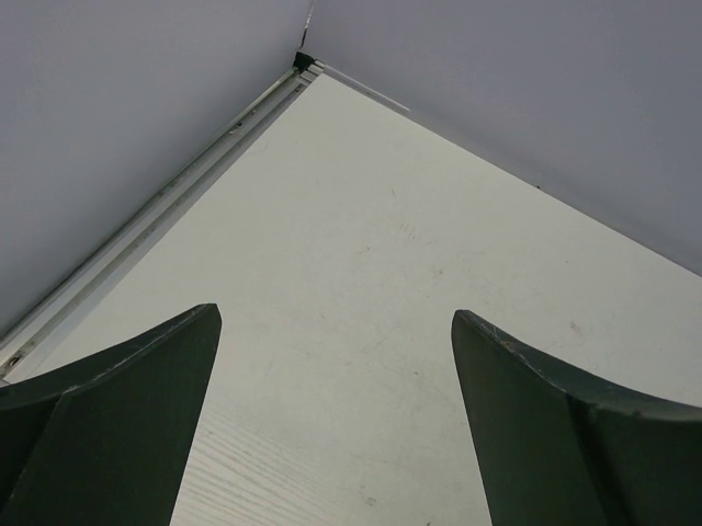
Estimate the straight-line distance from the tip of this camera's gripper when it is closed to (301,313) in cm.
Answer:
28.9

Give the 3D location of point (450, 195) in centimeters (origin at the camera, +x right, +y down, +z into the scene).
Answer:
(14.6, -10.4, 62.1)

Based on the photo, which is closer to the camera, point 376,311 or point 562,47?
point 376,311

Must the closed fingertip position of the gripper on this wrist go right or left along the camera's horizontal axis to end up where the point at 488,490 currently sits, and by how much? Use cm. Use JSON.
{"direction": "right", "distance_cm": 4.1}

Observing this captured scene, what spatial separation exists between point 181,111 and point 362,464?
0.405m

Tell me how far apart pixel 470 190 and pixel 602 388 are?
1.961 feet

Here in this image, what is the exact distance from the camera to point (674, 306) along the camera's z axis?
64.4cm

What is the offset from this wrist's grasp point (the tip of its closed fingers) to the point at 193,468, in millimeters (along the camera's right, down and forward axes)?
(-113, 136, 177)

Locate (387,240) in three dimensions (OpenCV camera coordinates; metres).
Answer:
(0.048, -0.034, 0.530)

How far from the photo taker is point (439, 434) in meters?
0.406

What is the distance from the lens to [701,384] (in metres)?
0.563

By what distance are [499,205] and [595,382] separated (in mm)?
603

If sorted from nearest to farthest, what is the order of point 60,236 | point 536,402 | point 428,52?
point 536,402 < point 60,236 < point 428,52

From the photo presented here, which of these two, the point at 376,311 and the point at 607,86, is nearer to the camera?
the point at 376,311

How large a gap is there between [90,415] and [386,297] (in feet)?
1.347

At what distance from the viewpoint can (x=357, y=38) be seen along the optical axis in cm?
68.9

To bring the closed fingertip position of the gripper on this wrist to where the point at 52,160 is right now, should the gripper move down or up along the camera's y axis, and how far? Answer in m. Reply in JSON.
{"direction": "up", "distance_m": 0.099}

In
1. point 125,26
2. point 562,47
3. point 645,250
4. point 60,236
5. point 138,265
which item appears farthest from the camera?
point 645,250

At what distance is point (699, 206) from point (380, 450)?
65.9 centimetres

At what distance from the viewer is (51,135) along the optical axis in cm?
31.2

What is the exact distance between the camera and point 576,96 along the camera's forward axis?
630mm

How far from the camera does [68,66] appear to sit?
297 mm

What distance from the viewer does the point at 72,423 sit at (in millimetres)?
73

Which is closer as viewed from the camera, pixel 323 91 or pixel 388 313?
pixel 388 313

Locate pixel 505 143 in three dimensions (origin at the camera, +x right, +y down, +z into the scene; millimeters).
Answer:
(262, -209, 718)

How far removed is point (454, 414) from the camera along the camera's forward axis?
1.389ft

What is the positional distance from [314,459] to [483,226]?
15.58 inches
